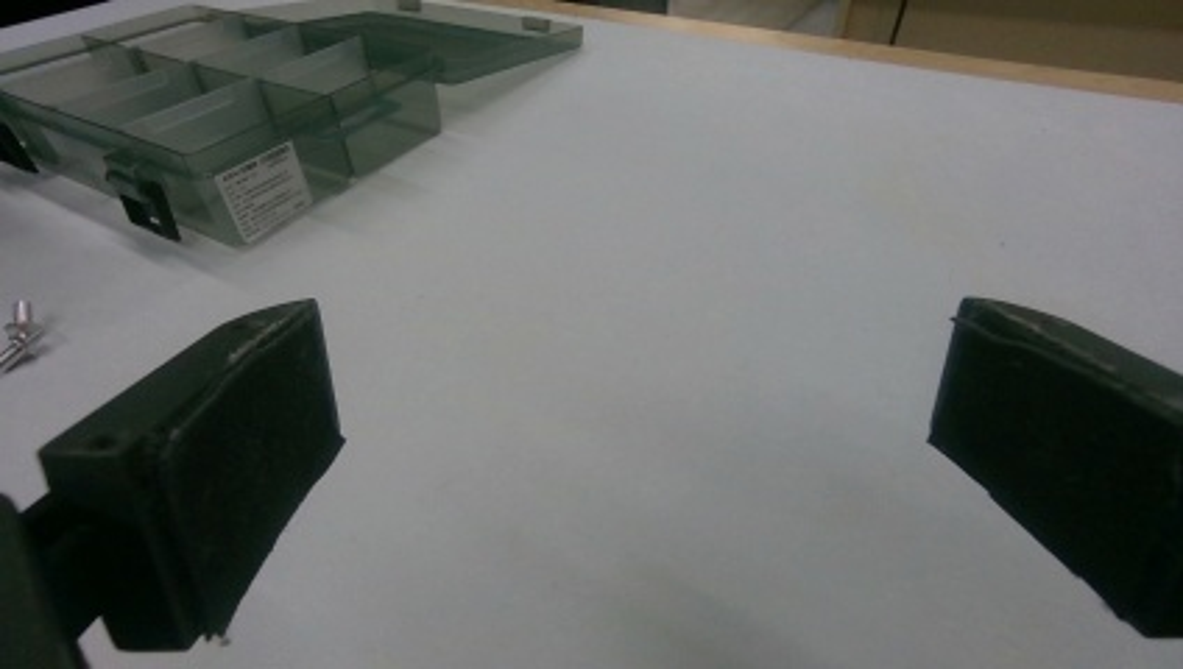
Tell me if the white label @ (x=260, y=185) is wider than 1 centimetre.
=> Yes
